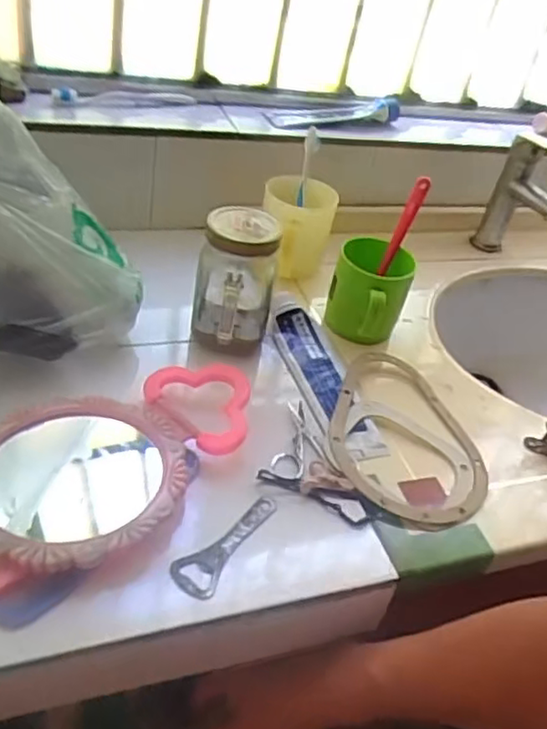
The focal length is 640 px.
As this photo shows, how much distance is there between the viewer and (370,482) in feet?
1.83

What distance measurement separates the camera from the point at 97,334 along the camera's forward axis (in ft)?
1.95

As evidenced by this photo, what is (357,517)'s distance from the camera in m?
0.53

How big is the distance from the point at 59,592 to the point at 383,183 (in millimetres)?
721

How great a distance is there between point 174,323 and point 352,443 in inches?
18.34

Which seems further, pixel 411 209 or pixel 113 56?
pixel 113 56

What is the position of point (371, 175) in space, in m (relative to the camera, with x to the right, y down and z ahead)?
(0.140, -0.269, 0.915)

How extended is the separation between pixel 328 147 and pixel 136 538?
59.7 cm

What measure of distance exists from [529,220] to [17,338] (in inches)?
32.44

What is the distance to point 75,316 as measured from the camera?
0.59 meters

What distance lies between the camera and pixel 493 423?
66.1cm

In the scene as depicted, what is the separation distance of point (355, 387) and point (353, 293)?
3.88 inches

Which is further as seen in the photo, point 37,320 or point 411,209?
point 411,209

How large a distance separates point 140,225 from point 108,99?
0.16 m

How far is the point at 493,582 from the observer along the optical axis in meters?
0.54

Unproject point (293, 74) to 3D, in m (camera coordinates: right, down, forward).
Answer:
(0.041, -0.611, 1.347)

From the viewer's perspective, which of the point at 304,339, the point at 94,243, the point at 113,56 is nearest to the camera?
the point at 94,243

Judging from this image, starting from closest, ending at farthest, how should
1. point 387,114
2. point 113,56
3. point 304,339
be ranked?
point 304,339 → point 113,56 → point 387,114

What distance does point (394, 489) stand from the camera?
0.56m

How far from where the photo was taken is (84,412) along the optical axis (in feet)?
1.83

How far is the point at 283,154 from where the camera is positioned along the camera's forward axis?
2.710 feet

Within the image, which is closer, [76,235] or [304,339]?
[76,235]

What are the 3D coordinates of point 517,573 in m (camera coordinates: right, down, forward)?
(0.200, 0.171, 0.534)
